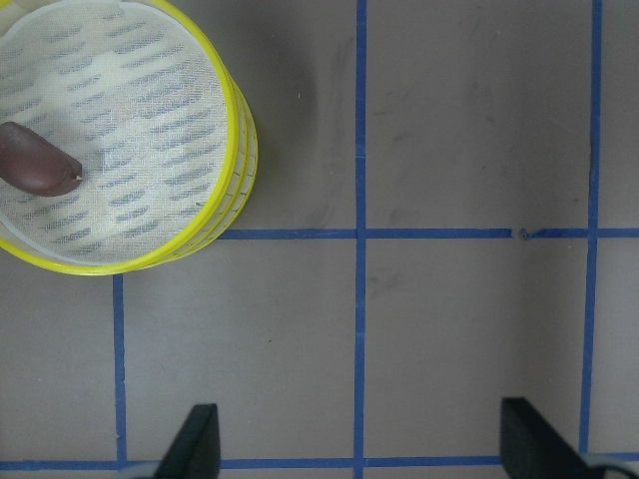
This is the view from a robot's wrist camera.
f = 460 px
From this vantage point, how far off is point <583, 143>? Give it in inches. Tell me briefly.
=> Depth: 18.3 inches.
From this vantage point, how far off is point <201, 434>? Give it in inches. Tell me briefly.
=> Depth: 4.9 inches.
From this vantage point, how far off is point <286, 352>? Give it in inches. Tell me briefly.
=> Depth: 18.5 inches.
